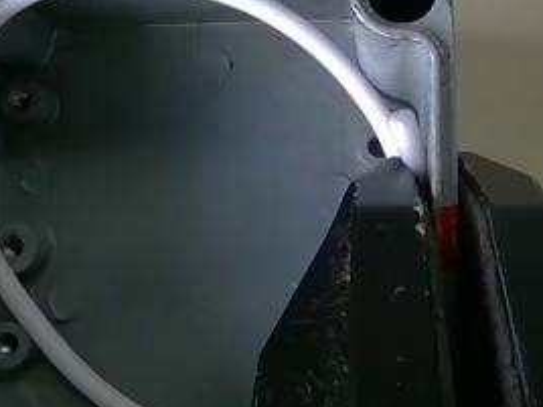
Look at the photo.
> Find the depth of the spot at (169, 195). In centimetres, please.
11.8 cm from the camera.
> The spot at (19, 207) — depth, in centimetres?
About 12.1 cm.
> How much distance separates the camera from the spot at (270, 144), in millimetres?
Approximately 114 mm.
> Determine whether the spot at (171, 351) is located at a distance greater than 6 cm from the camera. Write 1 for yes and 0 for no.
1
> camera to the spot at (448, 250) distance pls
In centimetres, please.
Roughly 8.4 cm from the viewpoint.
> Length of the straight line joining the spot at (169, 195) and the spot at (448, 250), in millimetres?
I'd say 48 mm.
